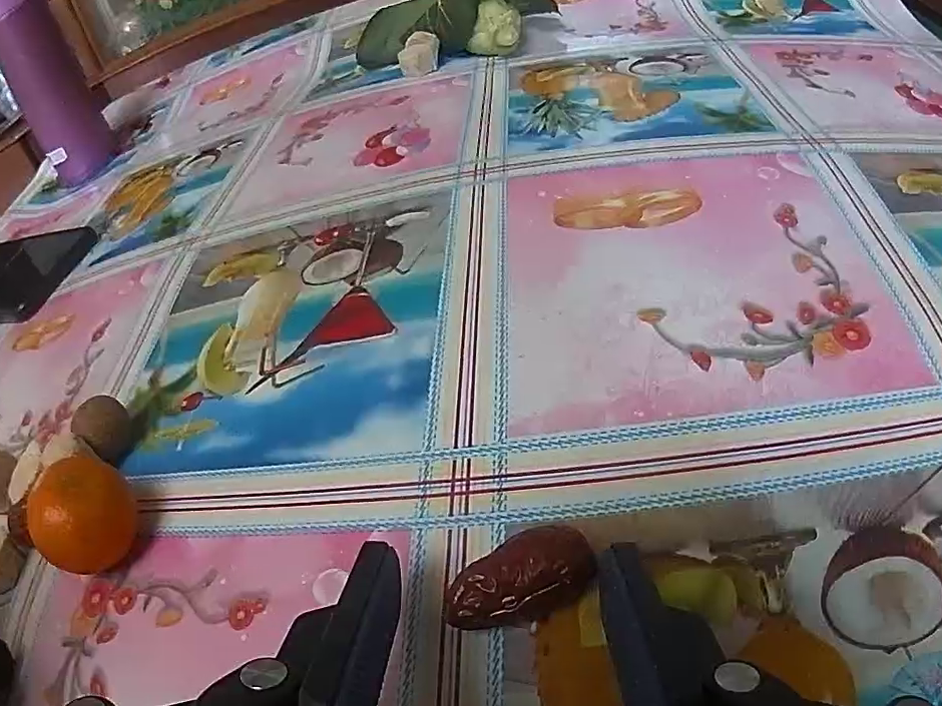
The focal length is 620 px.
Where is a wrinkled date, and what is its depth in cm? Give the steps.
Location: (539, 570)
Edge pixels: (445, 618), (590, 544)
Apparent size = √((590 − 445)² + (618 − 544)²) = 163 px
Physical size ≈ 3.3 cm
Distance from the camera = focal length × physical size / apparent size = 620 × 3.3 / 163 = 12.6 cm
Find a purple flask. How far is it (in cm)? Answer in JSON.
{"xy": [60, 113], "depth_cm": 37.7}
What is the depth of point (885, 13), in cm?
32.6
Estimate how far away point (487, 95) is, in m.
0.31
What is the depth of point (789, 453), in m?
0.14
